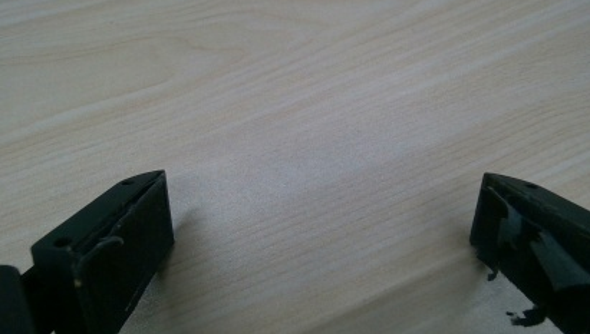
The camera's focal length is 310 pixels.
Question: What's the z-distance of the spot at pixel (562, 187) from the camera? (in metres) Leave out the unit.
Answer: 0.11

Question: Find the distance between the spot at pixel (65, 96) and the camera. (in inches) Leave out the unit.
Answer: 5

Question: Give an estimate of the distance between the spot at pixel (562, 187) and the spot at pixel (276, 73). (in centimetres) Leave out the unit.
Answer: 11

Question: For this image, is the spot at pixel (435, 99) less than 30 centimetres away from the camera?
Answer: Yes

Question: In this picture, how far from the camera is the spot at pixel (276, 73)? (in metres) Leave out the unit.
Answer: 0.13

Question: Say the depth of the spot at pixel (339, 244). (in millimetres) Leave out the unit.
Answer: 98

